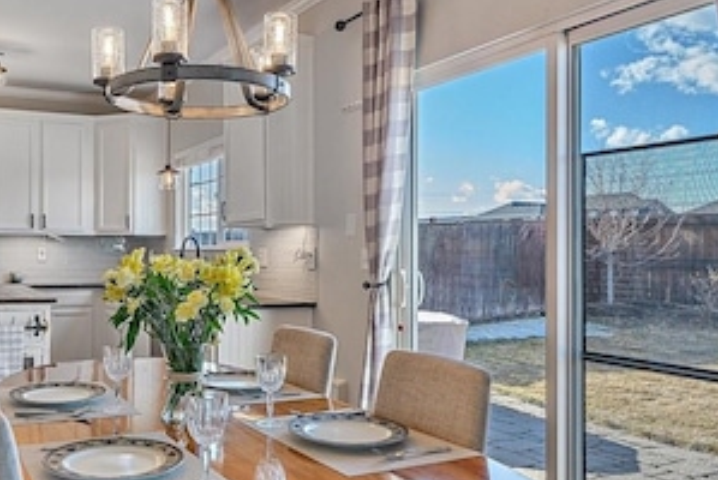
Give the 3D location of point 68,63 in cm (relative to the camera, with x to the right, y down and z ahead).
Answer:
(-234, -142, 560)

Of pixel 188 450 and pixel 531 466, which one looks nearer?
pixel 188 450

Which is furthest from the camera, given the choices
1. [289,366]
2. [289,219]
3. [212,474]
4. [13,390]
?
[289,219]

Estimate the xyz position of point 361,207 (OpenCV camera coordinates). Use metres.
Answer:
(-0.01, -0.16, 3.87)

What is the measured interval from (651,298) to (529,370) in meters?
0.60

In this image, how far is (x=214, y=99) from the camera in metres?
5.04

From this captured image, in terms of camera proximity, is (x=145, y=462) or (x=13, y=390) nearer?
(x=145, y=462)

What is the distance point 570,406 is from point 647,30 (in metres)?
1.33

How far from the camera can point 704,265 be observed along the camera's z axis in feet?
8.27

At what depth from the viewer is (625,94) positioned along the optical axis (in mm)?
2728

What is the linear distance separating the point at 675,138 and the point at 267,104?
1310mm

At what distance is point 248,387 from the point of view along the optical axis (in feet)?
7.48

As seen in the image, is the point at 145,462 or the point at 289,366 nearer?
the point at 145,462

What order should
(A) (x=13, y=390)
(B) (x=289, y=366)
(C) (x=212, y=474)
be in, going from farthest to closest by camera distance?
(B) (x=289, y=366) > (A) (x=13, y=390) > (C) (x=212, y=474)

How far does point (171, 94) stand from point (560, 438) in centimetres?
188

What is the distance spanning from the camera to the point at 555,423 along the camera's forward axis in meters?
2.89

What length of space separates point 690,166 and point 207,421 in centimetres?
187

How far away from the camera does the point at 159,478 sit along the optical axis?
54.0 inches

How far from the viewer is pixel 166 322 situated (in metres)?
1.80

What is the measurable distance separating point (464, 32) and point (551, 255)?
3.43ft

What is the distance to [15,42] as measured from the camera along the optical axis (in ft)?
16.3

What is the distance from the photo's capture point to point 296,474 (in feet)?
4.94

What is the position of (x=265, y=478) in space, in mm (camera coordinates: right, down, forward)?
(-195, 485, 1465)
